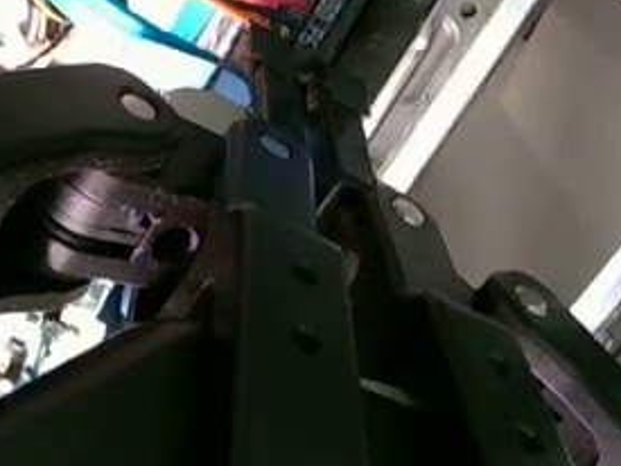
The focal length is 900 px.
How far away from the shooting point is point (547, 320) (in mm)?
122

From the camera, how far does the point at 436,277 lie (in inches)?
4.66

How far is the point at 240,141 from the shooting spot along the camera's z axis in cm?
11.9

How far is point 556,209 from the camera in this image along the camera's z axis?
0.237 metres

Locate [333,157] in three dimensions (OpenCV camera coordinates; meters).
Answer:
(0.003, -0.011, 0.133)

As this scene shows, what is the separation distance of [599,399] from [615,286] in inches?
2.45

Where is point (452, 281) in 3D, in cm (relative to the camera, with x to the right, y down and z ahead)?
(1.8, 0.6, 12.1)

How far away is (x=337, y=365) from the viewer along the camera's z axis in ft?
0.275

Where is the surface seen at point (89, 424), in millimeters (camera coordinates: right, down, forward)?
(-18, 16, 74)

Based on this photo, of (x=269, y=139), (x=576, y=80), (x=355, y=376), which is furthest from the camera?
(x=576, y=80)

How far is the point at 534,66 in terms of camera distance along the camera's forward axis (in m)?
0.287

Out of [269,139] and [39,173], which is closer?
[39,173]

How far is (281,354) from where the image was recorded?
8.1 centimetres

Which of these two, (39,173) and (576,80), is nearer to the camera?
(39,173)

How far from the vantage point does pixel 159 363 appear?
0.084m

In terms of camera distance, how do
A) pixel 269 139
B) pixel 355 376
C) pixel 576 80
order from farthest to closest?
pixel 576 80 → pixel 269 139 → pixel 355 376

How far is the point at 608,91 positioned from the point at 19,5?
191 millimetres

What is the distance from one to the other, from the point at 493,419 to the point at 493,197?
194 mm

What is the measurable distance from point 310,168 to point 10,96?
4.2cm

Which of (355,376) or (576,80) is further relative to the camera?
(576,80)

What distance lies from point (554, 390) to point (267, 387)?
51 mm

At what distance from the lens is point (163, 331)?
89 millimetres
